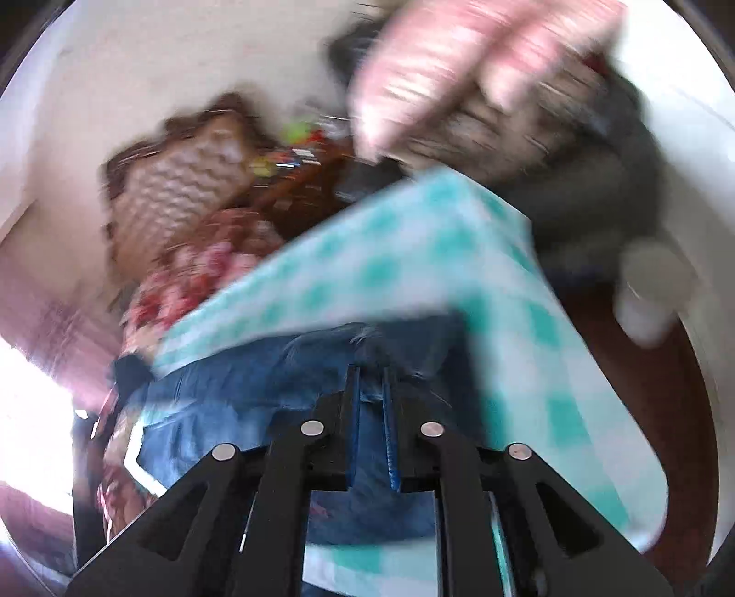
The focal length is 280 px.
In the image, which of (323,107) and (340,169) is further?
(323,107)

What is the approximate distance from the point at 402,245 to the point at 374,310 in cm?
10.6

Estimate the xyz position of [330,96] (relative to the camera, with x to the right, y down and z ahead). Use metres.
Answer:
(-0.190, -1.035, 1.116)

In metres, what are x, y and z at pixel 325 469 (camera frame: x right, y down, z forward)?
(-0.011, 0.043, 0.064)

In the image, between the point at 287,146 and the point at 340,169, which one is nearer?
the point at 340,169

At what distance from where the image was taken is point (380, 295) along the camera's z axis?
0.361 metres

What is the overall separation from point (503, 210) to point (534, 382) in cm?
31.6

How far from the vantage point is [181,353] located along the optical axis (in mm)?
711

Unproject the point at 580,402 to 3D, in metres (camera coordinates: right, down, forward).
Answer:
(0.216, 0.100, 0.216)

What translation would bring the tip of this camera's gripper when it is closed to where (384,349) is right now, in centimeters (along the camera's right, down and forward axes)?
(1.2, 0.1, 11.1)

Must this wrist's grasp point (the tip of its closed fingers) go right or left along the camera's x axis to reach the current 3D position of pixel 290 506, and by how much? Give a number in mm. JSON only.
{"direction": "left", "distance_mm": 18}

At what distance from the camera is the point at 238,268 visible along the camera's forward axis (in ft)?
3.719

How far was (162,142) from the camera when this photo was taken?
1118mm

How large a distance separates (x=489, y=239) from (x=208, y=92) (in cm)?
161.4

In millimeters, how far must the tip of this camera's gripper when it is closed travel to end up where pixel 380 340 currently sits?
118

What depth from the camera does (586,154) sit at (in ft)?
1.476

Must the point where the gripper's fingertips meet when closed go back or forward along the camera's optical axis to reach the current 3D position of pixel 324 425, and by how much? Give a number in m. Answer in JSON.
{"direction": "back", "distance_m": 0.051}

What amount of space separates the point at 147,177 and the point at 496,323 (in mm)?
2053

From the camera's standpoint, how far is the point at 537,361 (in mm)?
227

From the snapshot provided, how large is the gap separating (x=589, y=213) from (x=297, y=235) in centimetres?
115.1

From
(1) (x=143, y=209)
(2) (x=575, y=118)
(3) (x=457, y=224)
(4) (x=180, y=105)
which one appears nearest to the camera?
(3) (x=457, y=224)

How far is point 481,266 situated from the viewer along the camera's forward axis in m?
0.288

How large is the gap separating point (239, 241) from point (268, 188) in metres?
0.305

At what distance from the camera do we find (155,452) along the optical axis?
17.47 inches

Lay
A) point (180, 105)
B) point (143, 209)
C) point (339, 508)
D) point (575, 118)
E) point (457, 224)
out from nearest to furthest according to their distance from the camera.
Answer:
1. point (339, 508)
2. point (457, 224)
3. point (575, 118)
4. point (180, 105)
5. point (143, 209)

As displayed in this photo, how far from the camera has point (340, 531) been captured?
183mm

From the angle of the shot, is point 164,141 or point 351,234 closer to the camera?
point 351,234
